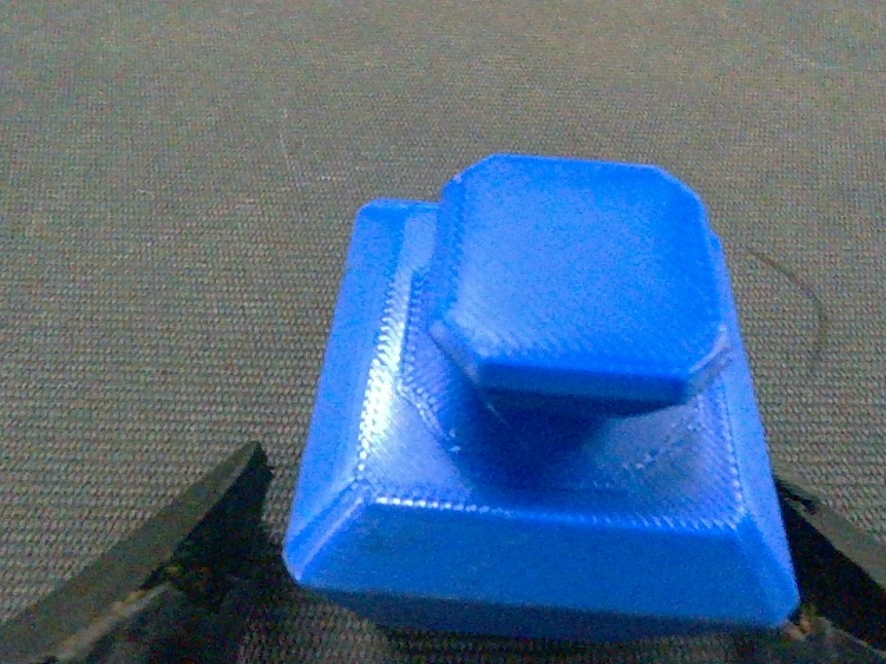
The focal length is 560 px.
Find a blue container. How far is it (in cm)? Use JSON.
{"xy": [536, 462], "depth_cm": 6.1}
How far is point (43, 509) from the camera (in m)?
0.107
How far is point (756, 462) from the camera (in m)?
0.067
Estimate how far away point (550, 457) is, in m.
0.061
